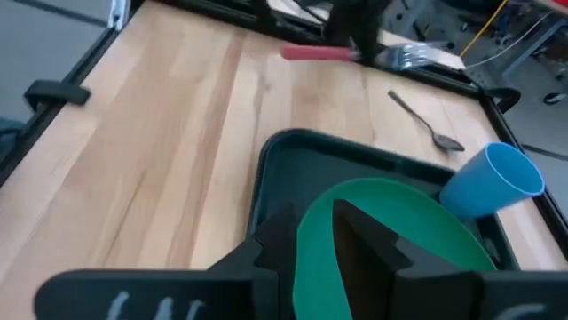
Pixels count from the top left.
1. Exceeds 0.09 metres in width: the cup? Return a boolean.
False
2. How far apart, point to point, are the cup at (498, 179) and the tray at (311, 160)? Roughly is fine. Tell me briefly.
The distance is about 0.22 metres.
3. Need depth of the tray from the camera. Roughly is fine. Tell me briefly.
The camera is 0.39 metres from the tray.
